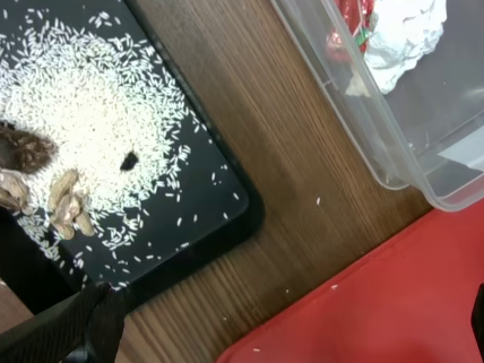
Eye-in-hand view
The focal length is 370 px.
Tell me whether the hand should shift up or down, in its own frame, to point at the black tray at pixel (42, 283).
It's down.

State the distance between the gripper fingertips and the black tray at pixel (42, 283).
292 millimeters from the fingertips.

